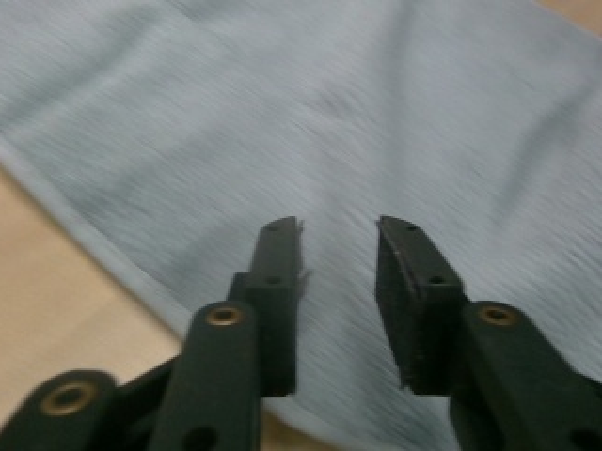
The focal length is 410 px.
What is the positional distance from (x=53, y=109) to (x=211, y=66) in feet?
0.239

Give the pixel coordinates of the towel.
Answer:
(371, 113)

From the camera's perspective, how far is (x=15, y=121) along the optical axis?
0.161 meters

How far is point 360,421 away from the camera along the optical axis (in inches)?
4.43

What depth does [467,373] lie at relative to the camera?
0.070 m

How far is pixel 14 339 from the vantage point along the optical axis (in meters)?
0.123

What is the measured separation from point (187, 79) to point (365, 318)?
5.37 inches

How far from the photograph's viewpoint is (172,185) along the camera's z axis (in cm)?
16.1

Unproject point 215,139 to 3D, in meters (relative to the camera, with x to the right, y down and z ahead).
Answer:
(-0.037, -0.037, 0.176)

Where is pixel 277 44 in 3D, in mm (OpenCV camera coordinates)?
(-12, -96, 215)

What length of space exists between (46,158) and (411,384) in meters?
0.154

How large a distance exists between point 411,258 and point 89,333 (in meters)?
0.104

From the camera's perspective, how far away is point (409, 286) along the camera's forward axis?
0.261 feet

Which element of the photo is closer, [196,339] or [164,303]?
[196,339]

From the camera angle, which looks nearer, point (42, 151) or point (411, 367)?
point (411, 367)

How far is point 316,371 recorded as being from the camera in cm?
12.1

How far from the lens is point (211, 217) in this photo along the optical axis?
0.157 metres

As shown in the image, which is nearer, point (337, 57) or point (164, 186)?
point (164, 186)
